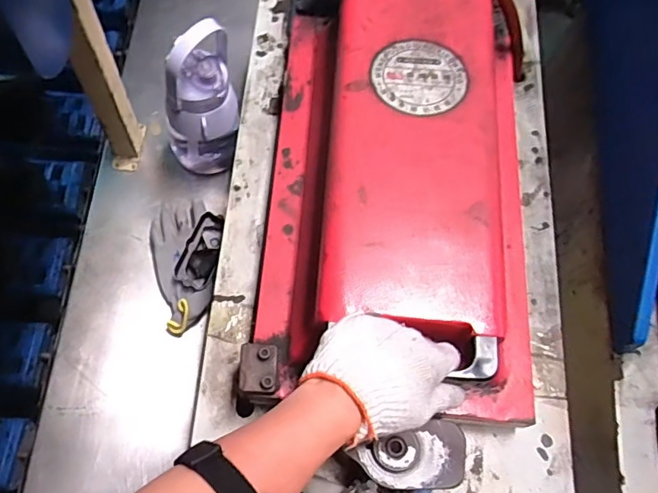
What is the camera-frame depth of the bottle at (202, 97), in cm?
74.2
